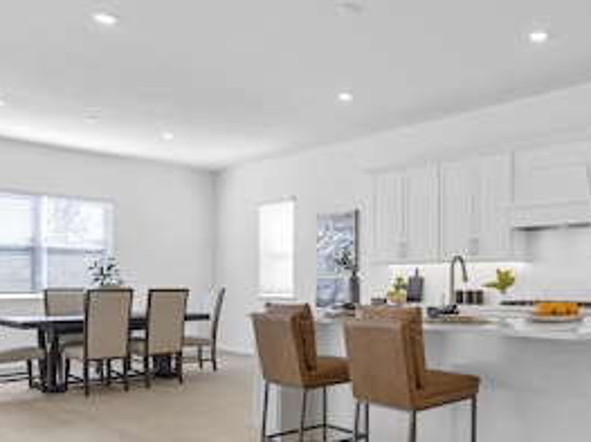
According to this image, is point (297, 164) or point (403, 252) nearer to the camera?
point (403, 252)

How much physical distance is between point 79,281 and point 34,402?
10.3 ft

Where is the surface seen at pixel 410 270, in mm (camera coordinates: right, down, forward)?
(1344, 567, 6673)

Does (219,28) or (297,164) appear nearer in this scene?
(219,28)

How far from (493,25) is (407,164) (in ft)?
8.12

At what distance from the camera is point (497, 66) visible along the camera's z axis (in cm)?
489

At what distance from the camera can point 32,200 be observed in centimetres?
868

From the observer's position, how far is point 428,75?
5.22 meters

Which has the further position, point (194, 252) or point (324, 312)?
point (194, 252)

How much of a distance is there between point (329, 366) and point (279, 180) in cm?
570

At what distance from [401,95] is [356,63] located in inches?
36.5

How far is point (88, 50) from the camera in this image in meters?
5.13

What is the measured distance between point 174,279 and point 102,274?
130 cm

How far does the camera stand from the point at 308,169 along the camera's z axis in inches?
327

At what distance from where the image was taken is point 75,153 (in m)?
8.97

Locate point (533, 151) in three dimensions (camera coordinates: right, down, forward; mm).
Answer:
(2193, -644, 5202)

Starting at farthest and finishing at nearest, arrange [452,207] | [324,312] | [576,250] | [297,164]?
1. [297,164]
2. [452,207]
3. [576,250]
4. [324,312]

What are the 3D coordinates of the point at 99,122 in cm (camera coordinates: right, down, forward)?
(-203, -105, 737)

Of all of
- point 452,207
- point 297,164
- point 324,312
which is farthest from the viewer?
point 297,164

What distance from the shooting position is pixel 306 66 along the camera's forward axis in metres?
5.20

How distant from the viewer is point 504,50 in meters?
4.55

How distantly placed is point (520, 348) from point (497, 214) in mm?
2916

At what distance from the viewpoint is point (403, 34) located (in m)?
4.41
